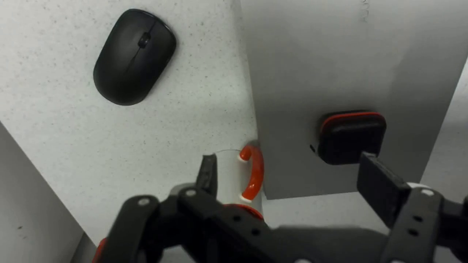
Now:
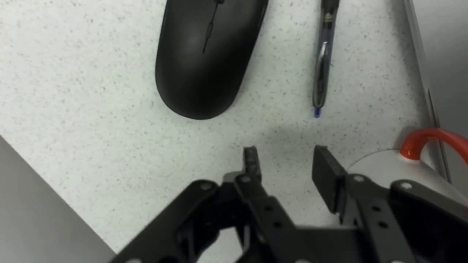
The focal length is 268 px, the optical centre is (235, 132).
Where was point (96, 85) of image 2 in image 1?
[49, 60]
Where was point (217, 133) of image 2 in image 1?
[131, 113]
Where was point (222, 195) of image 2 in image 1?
on the gripper
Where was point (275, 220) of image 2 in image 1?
on the gripper
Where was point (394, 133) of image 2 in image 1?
[241, 142]
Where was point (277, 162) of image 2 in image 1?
[168, 140]
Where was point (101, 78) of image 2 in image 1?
[54, 57]
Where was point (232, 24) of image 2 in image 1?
[148, 60]
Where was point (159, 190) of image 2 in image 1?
[82, 138]
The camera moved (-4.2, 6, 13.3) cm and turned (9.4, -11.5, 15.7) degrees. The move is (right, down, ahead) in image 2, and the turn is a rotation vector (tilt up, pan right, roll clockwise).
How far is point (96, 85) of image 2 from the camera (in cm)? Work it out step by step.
In image 1: (49, 60)
Lens distortion: small
With the camera's turn undone = (49, 60) rotated by (-9.4, 11.5, -15.7) degrees = (116, 150)
Parallax in y = 150 − 85 = 65 px
Pixels from centre = 150 − 132 = 18 px
Depth = (focal length × move down − pixels from centre × move ahead) / parallax = (268 × 6 − 18 × 13.3) / 65 = (1608 − 239.4) / 65 = 1368.6 / 65 = 21.1 cm
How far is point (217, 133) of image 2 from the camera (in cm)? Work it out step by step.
In image 1: (131, 113)
Lens distortion: small
With the camera's turn undone = (131, 113) rotated by (-9.4, 11.5, -15.7) degrees = (193, 177)
Parallax in y = 177 − 133 = 44 px
Pixels from centre = 177 − 132 = 45 px
Depth = (focal length × move down − pixels from centre × move ahead) / parallax = (268 × 6 − 45 × 13.3) / 44 = (1608 − 598.5) / 44 = 1009.5 / 44 = 22.9 cm
